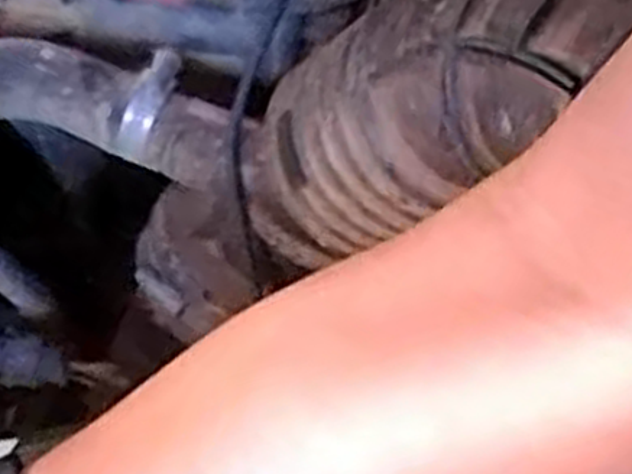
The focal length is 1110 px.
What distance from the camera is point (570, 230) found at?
0.240 m

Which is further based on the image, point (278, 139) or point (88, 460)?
point (278, 139)

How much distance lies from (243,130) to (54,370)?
4.96 inches

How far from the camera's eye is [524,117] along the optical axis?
33.0 centimetres

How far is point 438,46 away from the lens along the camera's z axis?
34.8 cm

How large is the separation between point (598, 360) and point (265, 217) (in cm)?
24.5

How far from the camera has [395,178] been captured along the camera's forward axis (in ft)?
1.249

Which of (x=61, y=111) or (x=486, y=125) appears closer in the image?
(x=486, y=125)

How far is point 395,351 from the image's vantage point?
249 mm

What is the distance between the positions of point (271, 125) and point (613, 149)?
207mm

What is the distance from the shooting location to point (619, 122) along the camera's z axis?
241 millimetres

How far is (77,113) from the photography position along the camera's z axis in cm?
46.6

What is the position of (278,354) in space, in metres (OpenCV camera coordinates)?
(-0.009, 0.027, 0.264)

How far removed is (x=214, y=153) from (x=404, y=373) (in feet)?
0.771

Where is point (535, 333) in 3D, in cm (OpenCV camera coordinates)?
(4.4, 1.9, 23.6)

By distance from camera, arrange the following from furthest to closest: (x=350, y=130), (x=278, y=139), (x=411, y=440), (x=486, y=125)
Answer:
(x=278, y=139) > (x=350, y=130) > (x=486, y=125) > (x=411, y=440)

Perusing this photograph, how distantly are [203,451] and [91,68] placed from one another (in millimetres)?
252

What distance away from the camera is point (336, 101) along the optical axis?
0.387 meters

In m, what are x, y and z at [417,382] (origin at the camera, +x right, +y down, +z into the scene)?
(0.021, 0.030, 0.243)

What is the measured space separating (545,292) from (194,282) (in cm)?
26.3

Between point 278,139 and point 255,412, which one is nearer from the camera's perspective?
point 255,412

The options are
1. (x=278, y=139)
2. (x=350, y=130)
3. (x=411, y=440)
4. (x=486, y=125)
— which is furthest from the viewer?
(x=278, y=139)

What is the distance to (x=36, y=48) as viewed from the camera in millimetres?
462
